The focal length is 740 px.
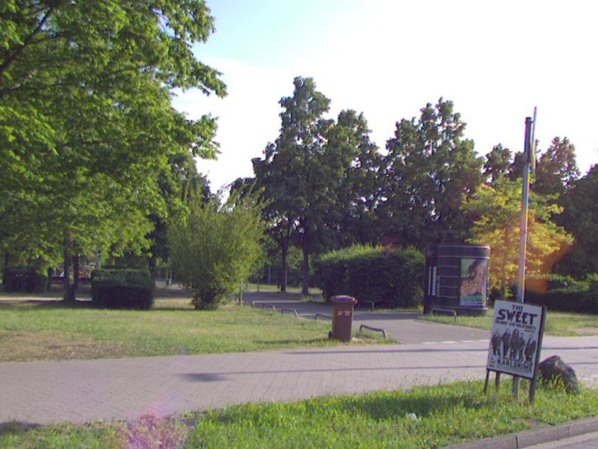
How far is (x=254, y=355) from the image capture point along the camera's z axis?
1168 cm

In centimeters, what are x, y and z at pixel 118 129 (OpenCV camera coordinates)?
(-318, -160, 1315)

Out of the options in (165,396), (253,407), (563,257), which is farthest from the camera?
(563,257)

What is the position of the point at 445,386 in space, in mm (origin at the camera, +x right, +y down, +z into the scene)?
(1856, 1983, 9288)

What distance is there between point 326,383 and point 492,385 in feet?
7.35

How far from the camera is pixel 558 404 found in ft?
28.7

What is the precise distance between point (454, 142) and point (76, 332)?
41884 millimetres

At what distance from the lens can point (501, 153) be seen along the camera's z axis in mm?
51842

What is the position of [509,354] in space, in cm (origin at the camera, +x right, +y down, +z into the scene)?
(261, 155, 910)

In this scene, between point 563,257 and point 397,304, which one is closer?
point 397,304

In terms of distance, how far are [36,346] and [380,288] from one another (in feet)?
71.3

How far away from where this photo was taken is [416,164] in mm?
52268

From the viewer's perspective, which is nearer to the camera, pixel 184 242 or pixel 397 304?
pixel 184 242

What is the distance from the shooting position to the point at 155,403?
24.3 ft

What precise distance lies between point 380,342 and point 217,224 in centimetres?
1363

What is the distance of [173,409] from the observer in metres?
7.18

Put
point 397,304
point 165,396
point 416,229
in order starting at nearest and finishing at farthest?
1. point 165,396
2. point 397,304
3. point 416,229

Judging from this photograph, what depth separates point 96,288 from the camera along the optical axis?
87.9ft

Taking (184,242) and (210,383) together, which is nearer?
(210,383)

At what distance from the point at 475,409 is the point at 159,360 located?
476cm

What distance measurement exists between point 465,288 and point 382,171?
31.0 m

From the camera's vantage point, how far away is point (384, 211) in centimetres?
5121

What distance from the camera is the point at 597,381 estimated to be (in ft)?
34.9
